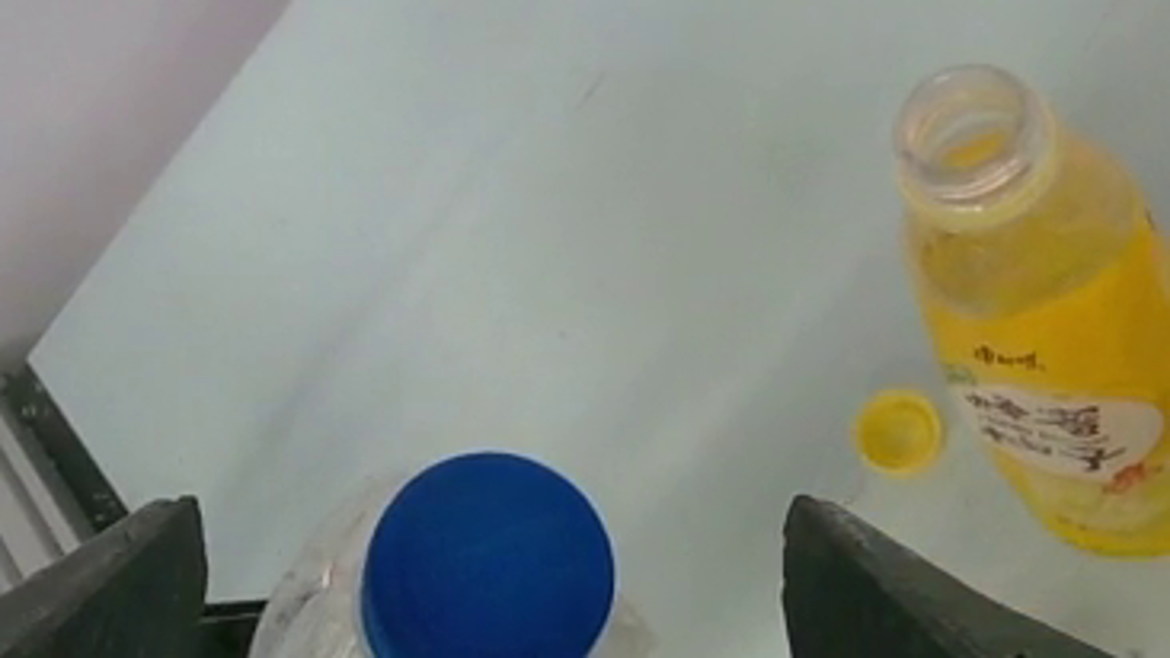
From the camera's view, to catch the blue cap @ 490,560 before it topples sideways into the yellow cap @ 903,432, put the support on its left or right side? right
A vertical partition drawn in the image halfway between the yellow bottle @ 1085,375 and the blue cap @ 490,560 splits the picture in two. Which part holds the blue cap @ 490,560: right or left? left
